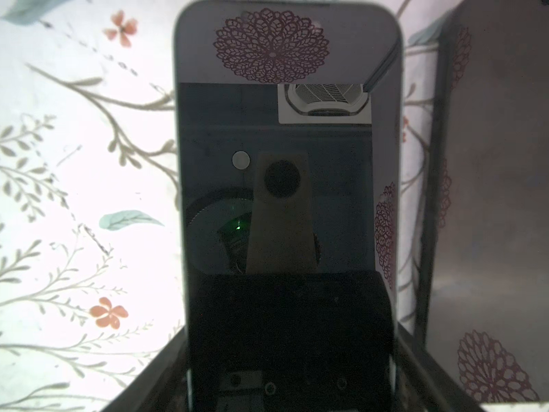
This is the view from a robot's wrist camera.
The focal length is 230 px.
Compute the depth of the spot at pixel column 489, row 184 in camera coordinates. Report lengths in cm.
7.6 cm

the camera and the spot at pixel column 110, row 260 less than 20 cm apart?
yes

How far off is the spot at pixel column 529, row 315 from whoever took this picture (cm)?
8.3 cm

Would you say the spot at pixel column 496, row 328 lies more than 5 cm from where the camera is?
yes

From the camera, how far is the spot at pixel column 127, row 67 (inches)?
3.4 in

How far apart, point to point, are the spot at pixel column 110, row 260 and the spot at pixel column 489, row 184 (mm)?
147 mm

